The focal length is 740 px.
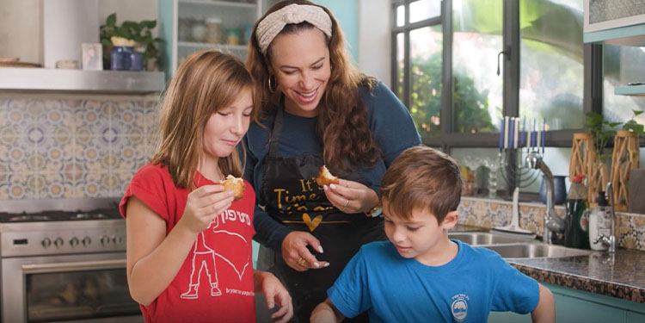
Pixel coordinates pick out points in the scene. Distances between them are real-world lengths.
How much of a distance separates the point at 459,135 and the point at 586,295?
5.72 feet

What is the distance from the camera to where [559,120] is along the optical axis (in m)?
3.35

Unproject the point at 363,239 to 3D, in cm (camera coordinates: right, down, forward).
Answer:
(11, 20, 195)

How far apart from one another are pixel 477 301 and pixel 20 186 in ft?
11.1

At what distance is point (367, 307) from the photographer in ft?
5.50

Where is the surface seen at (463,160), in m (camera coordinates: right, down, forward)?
(0.75, 0.00, 3.92)

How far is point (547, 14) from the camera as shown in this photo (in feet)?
11.2

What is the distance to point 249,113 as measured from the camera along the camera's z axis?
1.61 metres

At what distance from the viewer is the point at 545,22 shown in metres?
3.42

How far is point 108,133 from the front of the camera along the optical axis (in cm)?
447

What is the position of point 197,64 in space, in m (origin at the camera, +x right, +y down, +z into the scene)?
(-0.27, -0.21, 1.58)

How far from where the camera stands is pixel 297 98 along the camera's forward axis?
1.77 m

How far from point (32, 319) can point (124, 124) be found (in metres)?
1.32

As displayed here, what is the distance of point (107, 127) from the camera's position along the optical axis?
4.46m

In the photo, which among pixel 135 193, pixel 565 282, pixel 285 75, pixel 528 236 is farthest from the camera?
pixel 528 236

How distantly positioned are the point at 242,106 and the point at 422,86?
2.87 metres

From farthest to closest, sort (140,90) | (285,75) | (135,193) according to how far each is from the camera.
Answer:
(140,90) > (285,75) > (135,193)

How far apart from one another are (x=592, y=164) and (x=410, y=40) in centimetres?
176

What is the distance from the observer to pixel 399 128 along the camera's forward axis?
1.90 meters

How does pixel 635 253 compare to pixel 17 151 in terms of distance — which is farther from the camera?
pixel 17 151

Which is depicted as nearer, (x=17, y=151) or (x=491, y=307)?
(x=491, y=307)

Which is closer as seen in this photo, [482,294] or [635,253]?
[482,294]

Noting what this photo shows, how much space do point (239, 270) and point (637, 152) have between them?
182 centimetres
